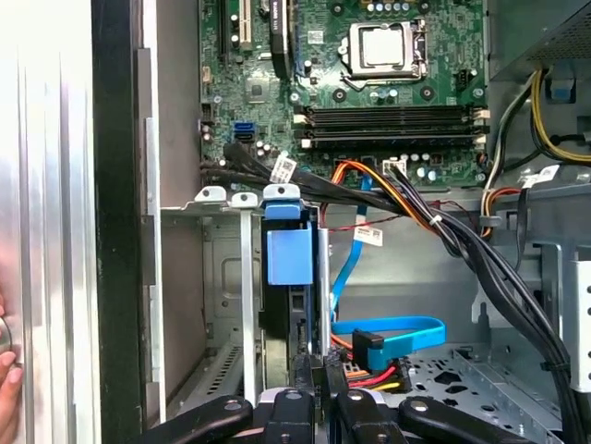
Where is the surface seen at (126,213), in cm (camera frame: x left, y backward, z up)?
(7.3, -16.0, 0.6)

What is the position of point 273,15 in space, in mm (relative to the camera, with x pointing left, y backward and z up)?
(14, -246, 144)

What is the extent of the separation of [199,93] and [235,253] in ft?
0.467

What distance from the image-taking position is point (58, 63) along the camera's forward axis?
0.336 m

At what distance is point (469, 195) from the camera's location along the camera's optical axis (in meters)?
0.318

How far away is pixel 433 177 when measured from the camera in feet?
1.001

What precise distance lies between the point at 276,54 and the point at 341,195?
0.107m

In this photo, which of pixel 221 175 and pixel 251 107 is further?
pixel 251 107

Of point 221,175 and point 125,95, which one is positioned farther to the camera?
point 221,175

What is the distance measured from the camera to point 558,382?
195 millimetres

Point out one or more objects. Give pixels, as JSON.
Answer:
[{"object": "blue flat cable", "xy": [388, 328]}]

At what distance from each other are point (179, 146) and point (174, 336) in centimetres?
13.1

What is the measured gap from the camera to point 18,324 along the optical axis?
34.1cm

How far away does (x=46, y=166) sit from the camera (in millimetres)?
337

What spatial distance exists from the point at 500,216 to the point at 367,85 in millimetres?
152

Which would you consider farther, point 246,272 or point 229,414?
point 246,272

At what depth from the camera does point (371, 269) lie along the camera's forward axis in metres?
0.332

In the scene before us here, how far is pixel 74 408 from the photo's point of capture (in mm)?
341
